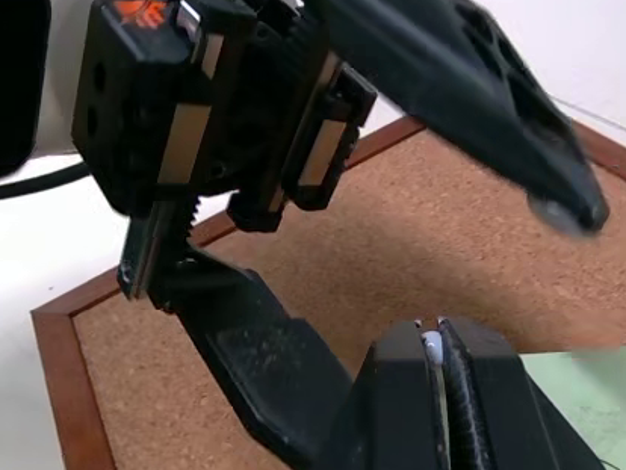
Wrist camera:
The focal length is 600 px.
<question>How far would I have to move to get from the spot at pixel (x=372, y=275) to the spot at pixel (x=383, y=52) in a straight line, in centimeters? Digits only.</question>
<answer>16.4</answer>
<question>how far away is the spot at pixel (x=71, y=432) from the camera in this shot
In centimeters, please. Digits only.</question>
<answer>25.2</answer>
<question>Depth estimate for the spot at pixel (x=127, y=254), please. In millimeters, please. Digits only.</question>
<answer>158</answer>
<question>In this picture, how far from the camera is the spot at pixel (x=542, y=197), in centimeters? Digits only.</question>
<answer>10.0</answer>
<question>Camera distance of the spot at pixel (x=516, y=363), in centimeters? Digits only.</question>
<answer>7.4</answer>
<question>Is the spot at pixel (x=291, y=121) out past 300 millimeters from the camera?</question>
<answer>No</answer>
